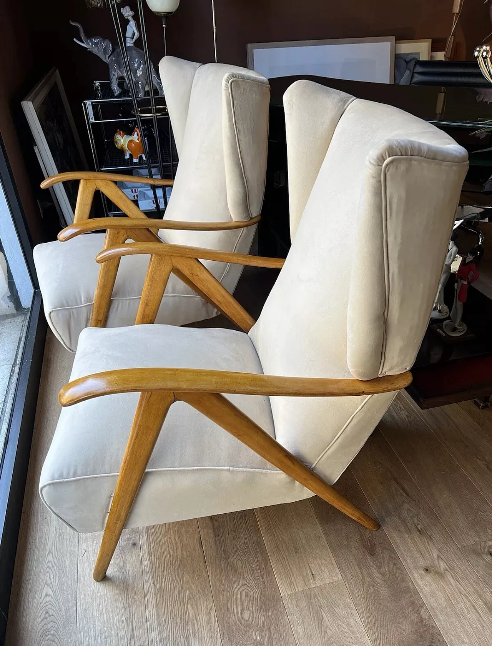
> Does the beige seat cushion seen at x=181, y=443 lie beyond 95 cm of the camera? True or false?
true
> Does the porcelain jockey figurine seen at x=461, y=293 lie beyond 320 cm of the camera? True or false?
false
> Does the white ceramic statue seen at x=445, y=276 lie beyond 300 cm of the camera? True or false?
false
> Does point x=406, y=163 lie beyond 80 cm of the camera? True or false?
true
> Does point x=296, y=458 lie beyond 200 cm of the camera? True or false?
false
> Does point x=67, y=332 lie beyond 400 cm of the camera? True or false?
false
